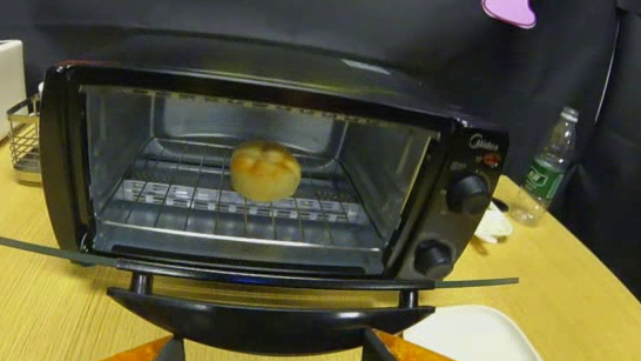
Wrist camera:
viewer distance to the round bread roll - 13 inches
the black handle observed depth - 5 inches
